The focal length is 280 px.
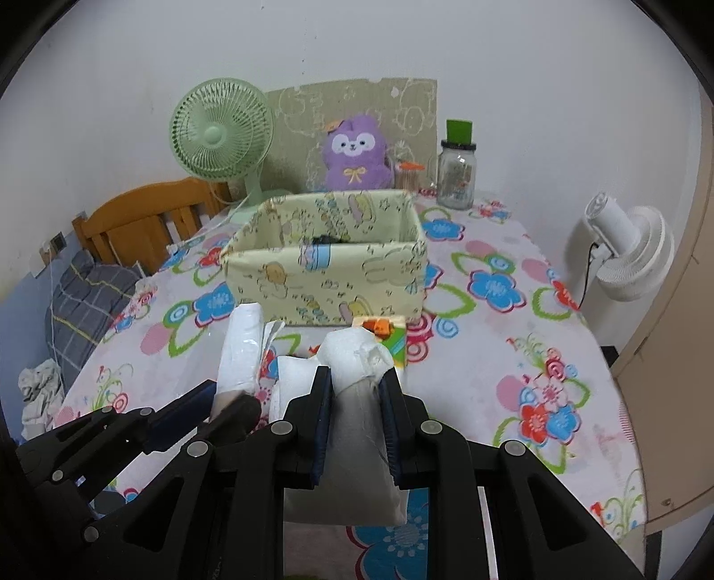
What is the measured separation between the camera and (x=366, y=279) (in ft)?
0.814

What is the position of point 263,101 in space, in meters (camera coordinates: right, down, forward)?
(-0.164, -0.364, 0.370)

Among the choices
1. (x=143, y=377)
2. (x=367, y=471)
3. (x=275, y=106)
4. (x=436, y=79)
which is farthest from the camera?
(x=275, y=106)

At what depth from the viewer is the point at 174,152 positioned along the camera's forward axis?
0.403 meters

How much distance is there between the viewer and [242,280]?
253mm

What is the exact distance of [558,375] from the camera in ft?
0.716

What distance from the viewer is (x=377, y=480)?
0.303 ft

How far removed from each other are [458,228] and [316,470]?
1.549 feet

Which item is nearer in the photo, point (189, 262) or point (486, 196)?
point (189, 262)

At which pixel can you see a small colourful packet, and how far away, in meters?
[388,335], 0.248 meters

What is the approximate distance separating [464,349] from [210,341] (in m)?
0.285

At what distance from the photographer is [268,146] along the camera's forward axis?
44.0 cm

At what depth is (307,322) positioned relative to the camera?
29.2cm

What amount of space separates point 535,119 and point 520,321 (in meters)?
0.559

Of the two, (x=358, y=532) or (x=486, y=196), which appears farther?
(x=486, y=196)

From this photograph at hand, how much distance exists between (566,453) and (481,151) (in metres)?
0.642

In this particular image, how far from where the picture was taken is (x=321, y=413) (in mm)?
87

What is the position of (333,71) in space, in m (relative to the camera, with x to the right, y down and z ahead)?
(-0.051, -0.536, 0.457)
